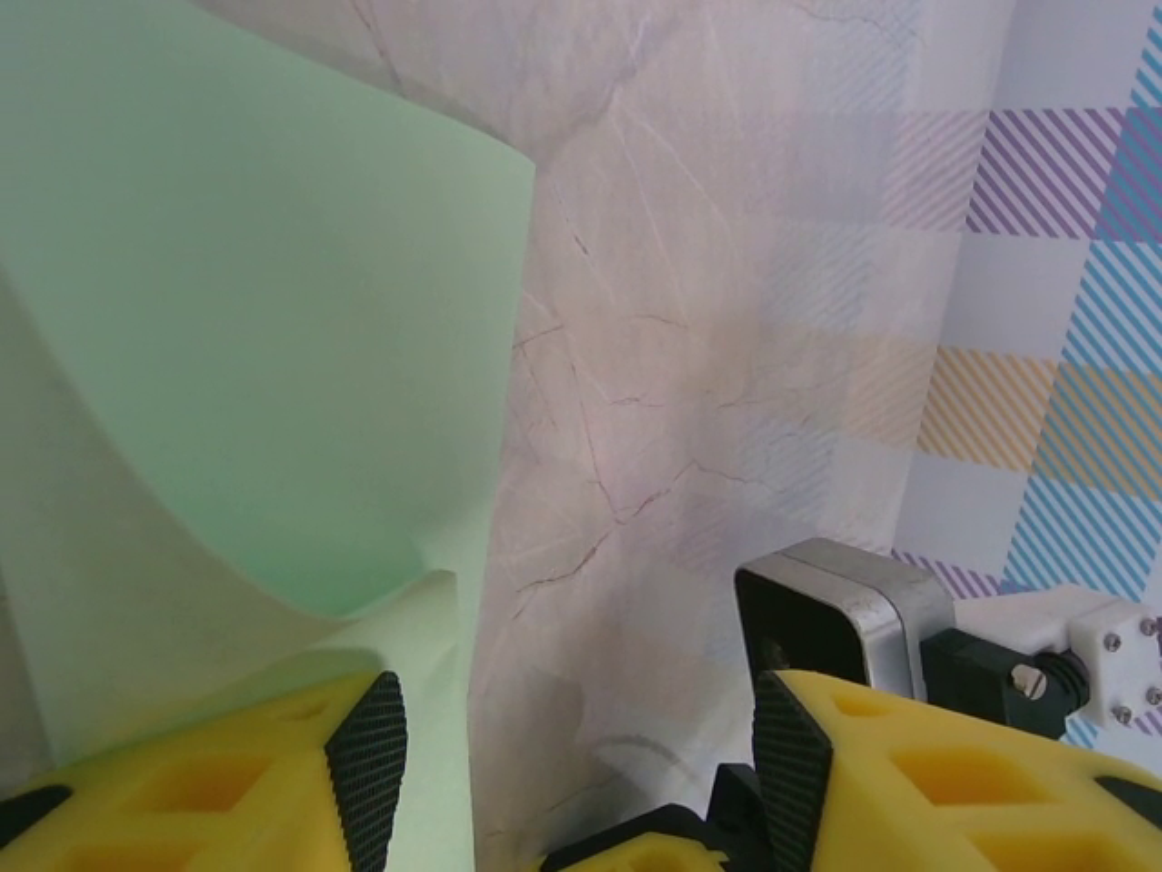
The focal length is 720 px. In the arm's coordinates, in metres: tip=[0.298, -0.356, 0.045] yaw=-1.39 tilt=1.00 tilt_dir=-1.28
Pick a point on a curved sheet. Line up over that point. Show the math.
Curved sheet: at (255, 327)
Going straight down, the gripper lands at: (433, 644)
Offset right in the image ≈ -0.019 m
Offset up in the image ≈ 0.050 m
Image right, in the arm's axes = (cos(yaw), sin(yaw)) = (cos(-1.39), sin(-1.39)) = (0.180, -0.984)
Image up, in the arm's axes = (-sin(yaw), cos(yaw)) = (0.984, 0.180)
Move = offset right × image right + offset up × image up = -0.019 × (0.180, -0.984) + 0.050 × (0.984, 0.180) = (0.046, 0.028) m
Goal = tip + move = (0.298, -0.356) + (0.046, 0.028) = (0.344, -0.328) m
Distance to move = √(0.046² + 0.028²) = 0.054 m
Lined up to begin with (within 0.02 m)? 0.054 ≥ 0.02, so no
